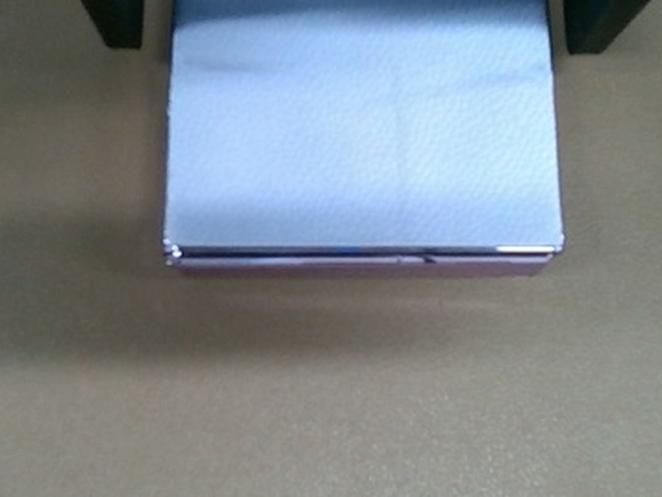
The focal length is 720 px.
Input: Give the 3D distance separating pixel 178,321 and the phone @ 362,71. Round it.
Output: approx 0.06m
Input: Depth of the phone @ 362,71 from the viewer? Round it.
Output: I'd estimate 0.13m.
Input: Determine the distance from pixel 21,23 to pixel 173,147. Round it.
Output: 0.05m
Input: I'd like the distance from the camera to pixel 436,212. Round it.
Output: Approximately 0.13m.
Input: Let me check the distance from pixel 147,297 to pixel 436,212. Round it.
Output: That's roughly 0.06m.
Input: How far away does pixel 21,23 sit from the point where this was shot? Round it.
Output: Its depth is about 0.15m.
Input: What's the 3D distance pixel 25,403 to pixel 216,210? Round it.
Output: Roughly 0.05m in a straight line.
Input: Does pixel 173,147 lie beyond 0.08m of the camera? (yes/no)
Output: Yes
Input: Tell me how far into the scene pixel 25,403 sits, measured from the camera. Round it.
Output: It's roughly 0.13m from the lens.
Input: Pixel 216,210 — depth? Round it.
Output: Maybe 0.13m.
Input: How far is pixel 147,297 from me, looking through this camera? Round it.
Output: It's 0.14m away.
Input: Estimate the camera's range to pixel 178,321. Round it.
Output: Maybe 0.14m.
